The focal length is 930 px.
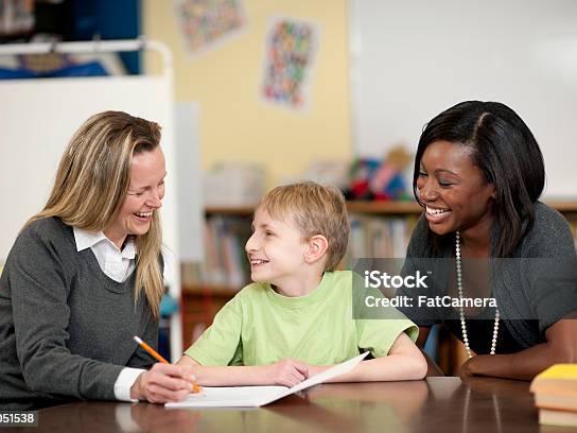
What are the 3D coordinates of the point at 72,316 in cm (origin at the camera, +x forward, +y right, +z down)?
(160, -37, 17)

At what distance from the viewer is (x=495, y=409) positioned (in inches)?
50.7

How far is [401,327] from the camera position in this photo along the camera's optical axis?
1.58m

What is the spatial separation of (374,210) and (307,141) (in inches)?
26.6

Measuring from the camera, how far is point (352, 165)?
406 cm

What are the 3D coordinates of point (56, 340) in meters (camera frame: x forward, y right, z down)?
(1.48, -0.37, 0.20)

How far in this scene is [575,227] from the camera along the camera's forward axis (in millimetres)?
3231

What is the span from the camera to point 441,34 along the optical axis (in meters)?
3.96

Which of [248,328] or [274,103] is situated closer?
[248,328]

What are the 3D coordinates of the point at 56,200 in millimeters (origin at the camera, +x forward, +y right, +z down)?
(1645, -409, -29)

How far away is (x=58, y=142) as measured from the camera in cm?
317

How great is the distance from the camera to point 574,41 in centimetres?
369

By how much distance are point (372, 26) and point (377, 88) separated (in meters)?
0.28

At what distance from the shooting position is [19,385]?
5.29ft

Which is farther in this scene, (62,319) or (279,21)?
(279,21)

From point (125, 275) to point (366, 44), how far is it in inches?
104

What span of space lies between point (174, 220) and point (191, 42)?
169cm

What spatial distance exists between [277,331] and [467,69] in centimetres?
253

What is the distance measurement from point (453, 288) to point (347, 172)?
2398 mm

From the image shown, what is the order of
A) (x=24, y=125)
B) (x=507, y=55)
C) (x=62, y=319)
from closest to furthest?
(x=62, y=319) < (x=24, y=125) < (x=507, y=55)

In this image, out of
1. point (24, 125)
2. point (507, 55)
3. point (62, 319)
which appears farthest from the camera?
point (507, 55)

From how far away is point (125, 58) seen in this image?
4.66 meters

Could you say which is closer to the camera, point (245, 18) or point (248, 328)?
point (248, 328)
